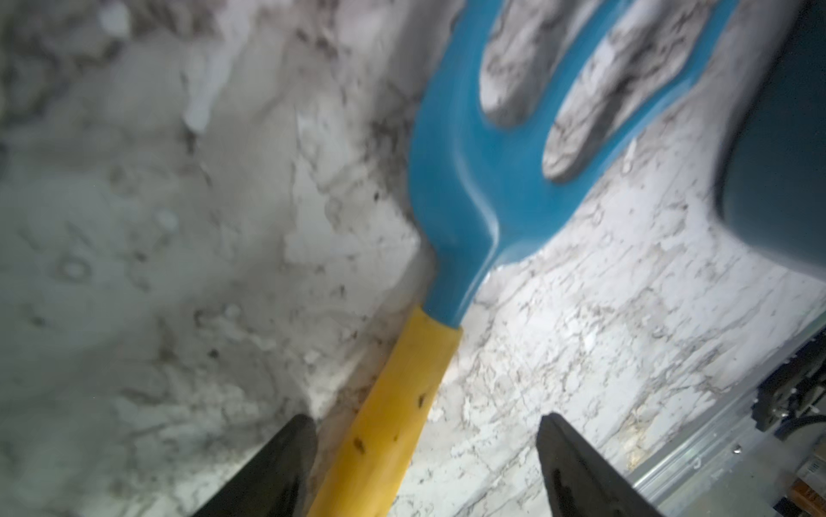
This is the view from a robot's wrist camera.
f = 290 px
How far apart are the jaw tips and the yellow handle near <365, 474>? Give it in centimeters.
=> 2.2 centimeters
